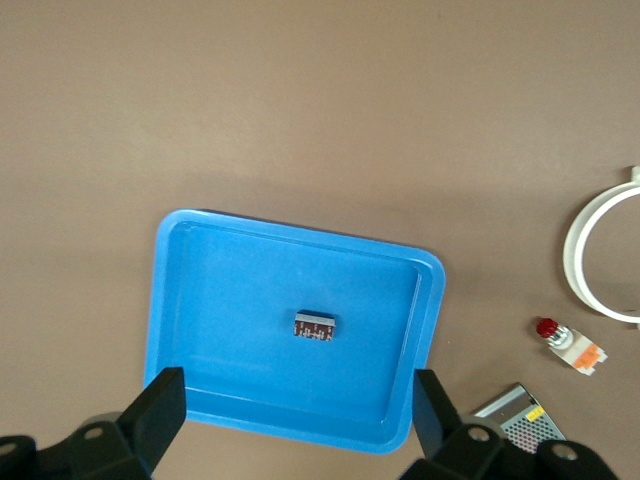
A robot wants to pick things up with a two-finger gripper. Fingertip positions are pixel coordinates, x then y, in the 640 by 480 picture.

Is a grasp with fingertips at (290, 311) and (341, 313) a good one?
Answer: Yes

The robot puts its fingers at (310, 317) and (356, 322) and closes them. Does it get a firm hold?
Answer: No

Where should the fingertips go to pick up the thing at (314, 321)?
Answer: [[308, 339], [325, 301]]

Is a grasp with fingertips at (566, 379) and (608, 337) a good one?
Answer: Yes

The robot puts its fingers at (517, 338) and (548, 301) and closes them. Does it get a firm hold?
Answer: No

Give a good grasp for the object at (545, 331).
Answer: [[548, 359], [579, 322]]

